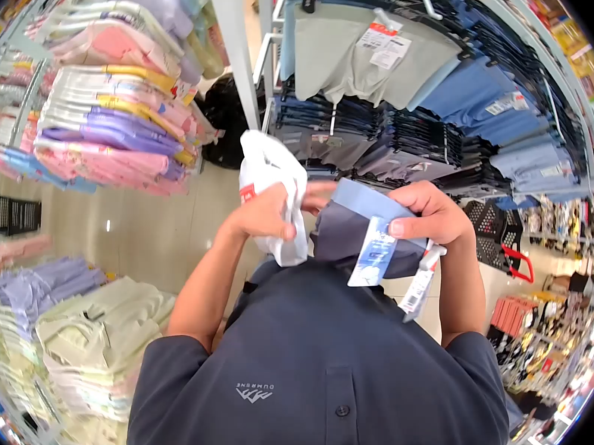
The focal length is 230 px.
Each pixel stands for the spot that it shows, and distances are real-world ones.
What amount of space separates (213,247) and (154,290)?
768 mm

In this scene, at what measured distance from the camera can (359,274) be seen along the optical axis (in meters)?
0.23

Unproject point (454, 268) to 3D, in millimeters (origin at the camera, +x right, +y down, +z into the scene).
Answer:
(224, 65, 263)

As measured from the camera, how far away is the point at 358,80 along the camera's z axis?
390mm

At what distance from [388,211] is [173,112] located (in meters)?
0.60

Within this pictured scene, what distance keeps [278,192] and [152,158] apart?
1.262 feet

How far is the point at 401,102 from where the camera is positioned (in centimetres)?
45.0

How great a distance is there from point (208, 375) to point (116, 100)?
56.0 centimetres

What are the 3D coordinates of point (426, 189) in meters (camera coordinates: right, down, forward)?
(0.141, -0.035, 0.220)

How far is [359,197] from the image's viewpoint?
0.755 ft

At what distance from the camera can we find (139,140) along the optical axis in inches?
17.04

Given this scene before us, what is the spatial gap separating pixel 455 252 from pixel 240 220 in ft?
1.00

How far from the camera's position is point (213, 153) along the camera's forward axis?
49.54 inches

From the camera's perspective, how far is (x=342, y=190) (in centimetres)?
24.5

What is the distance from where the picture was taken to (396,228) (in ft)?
0.72

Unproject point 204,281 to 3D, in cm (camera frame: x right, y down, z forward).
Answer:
(-14.1, 9.1, 32.3)

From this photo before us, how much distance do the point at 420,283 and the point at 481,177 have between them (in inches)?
29.20

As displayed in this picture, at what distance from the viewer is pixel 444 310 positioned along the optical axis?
314 mm
